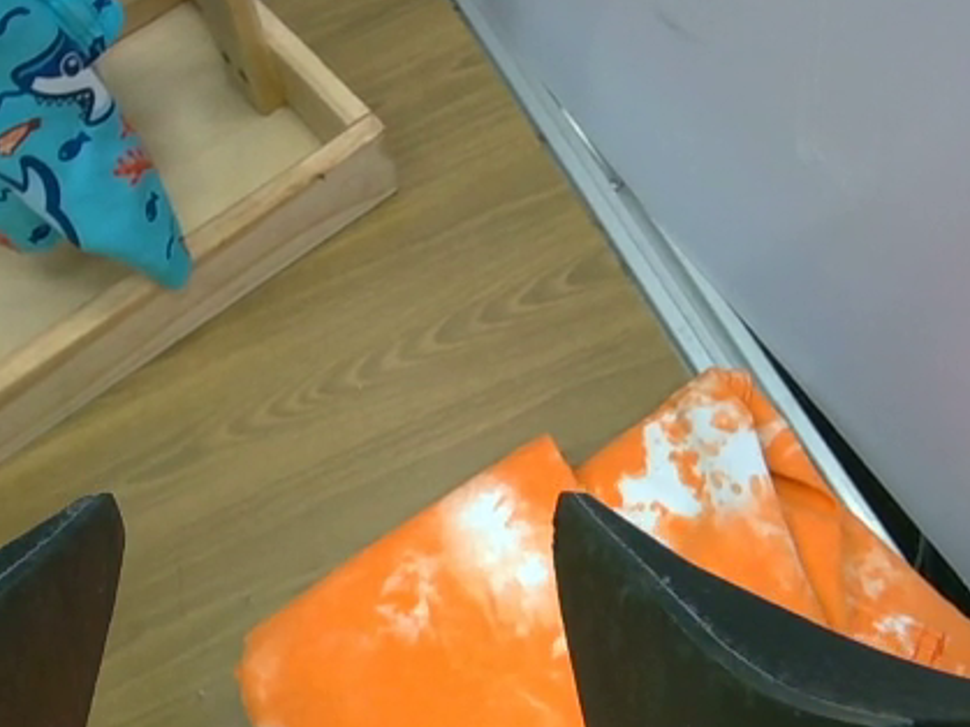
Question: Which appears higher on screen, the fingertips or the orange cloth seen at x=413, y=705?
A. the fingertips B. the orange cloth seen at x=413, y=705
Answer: A. the fingertips

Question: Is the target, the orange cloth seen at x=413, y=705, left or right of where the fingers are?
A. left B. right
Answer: B. right

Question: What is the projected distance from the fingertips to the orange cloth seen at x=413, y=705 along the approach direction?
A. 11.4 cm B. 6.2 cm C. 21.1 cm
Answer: B. 6.2 cm

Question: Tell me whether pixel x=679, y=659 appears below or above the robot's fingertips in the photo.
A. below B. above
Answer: A. below

